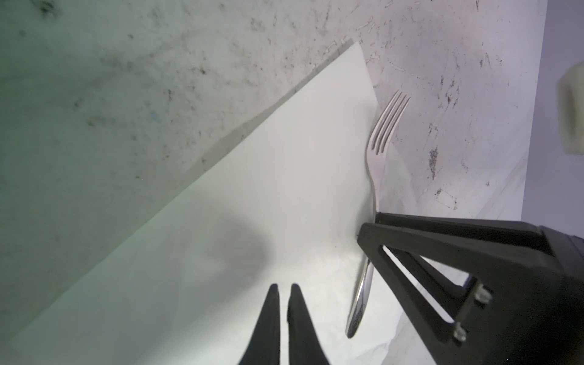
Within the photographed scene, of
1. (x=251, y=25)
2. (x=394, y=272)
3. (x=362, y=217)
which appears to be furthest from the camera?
(x=362, y=217)

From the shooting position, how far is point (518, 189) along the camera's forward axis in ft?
1.169

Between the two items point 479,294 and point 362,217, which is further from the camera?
point 362,217

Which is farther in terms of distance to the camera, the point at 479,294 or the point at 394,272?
the point at 394,272

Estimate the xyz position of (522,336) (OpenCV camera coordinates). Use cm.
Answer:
(8.7, 5.4, 7.6)

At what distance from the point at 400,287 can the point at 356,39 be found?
14.6 centimetres

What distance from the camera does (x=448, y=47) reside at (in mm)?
196

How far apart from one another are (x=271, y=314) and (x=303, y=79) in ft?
0.355

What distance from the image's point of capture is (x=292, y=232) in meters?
0.119

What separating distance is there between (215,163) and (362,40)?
4.85 inches

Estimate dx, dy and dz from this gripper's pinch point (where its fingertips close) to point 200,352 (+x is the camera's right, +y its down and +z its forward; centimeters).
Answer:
(-4.0, 2.5, 0.2)

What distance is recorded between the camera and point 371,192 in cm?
15.3

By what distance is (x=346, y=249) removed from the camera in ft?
0.469

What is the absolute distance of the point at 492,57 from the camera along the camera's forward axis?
9.94 inches

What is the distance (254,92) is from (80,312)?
0.108 m

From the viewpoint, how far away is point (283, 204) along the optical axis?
0.375 ft

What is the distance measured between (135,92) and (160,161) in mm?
26

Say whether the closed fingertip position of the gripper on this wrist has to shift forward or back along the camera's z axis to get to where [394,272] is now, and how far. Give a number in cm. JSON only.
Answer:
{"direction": "forward", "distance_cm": 2.8}

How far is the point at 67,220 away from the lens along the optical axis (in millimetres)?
72

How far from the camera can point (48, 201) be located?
69 mm

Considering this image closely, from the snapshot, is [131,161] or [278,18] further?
[278,18]

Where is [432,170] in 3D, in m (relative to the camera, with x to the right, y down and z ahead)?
(0.140, -0.008, 0.199)

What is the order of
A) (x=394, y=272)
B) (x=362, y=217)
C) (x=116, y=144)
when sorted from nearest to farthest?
(x=116, y=144) → (x=394, y=272) → (x=362, y=217)

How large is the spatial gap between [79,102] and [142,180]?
0.031 meters

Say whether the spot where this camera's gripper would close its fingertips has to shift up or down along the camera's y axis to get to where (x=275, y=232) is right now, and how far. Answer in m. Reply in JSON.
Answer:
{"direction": "up", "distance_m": 0.024}

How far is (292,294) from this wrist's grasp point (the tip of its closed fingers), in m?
0.011

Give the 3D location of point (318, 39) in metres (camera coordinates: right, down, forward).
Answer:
(0.018, -0.076, 0.119)
